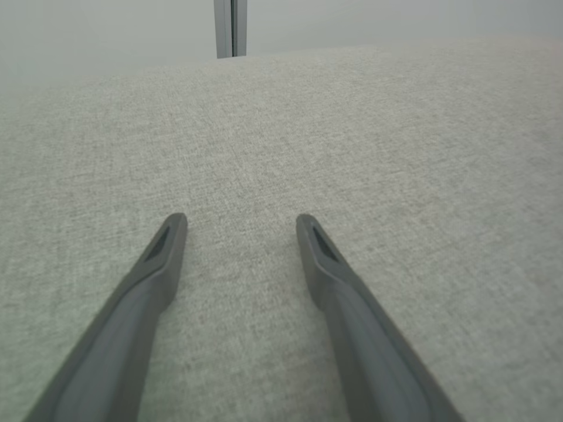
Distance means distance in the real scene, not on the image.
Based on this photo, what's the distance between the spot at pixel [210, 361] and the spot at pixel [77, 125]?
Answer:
About 6.1 inches
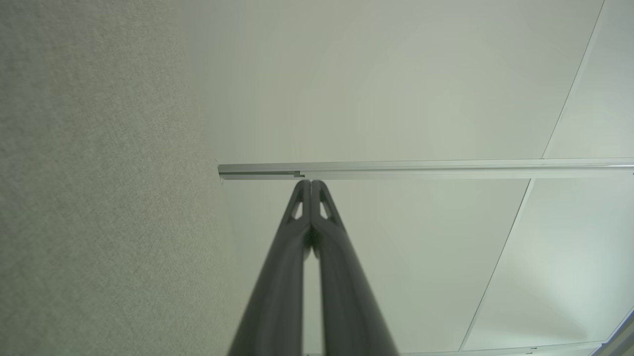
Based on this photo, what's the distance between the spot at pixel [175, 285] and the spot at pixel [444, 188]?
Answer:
About 28.2 inches
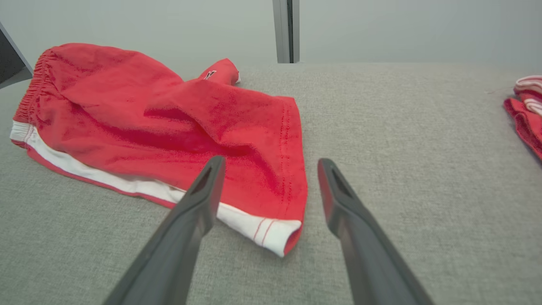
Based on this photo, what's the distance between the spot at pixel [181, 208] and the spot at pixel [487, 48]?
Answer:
About 30.9 inches
